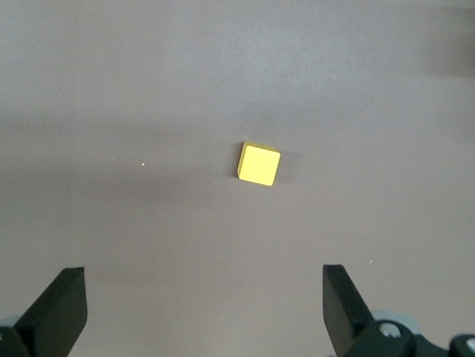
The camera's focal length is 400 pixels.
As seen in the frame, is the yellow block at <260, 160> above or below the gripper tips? Above.
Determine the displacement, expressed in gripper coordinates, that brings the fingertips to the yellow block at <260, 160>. 2.2 in to the right, 1.4 in down, 15.9 in forward.
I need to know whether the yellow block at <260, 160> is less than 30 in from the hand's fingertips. Yep.
